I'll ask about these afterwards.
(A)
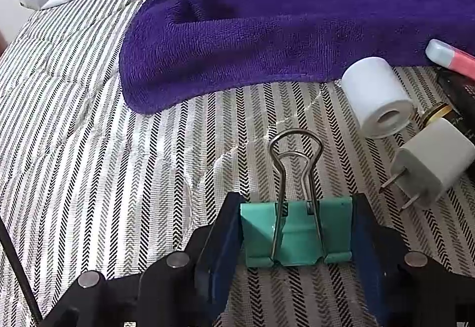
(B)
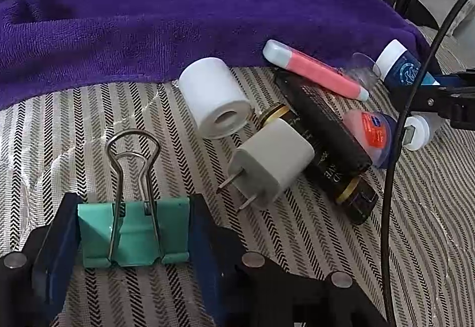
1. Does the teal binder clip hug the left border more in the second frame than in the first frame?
Yes.
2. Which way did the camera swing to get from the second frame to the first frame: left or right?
Left.
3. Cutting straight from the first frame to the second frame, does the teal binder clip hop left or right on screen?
Left.
